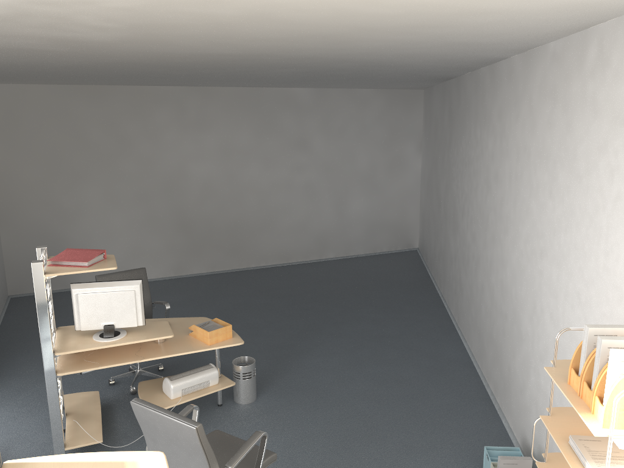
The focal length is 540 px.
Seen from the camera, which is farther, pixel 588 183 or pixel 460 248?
pixel 460 248

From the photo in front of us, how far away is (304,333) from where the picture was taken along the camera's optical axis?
645cm

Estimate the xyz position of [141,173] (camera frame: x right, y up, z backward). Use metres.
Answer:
(-2.59, 0.92, -8.21)

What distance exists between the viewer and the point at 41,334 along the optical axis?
3.78m

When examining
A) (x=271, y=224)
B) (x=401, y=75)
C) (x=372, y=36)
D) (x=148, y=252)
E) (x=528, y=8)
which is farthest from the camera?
(x=271, y=224)

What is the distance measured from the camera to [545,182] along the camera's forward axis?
3661 mm

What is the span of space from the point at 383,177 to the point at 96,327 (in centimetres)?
669

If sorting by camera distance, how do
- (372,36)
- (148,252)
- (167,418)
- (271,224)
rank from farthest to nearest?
(271,224) > (148,252) > (372,36) > (167,418)

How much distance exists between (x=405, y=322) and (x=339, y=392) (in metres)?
1.98

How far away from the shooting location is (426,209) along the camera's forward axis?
933 centimetres

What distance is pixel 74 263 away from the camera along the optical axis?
3928 millimetres

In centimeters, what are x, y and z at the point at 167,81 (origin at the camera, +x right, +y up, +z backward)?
(-192, 202, -718)

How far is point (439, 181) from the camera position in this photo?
8015mm

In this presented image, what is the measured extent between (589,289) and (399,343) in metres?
3.32

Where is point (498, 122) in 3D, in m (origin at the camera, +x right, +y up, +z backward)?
(1.67, 0.99, -4.83)

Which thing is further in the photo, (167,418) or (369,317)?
(369,317)

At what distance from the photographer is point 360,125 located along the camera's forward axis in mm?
9476

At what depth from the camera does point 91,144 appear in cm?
786

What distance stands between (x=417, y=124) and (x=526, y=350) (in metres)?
6.56

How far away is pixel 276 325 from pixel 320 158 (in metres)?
3.63

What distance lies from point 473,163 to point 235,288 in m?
4.05

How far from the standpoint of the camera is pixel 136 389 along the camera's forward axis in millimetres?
5147

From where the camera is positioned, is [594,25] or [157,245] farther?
[157,245]
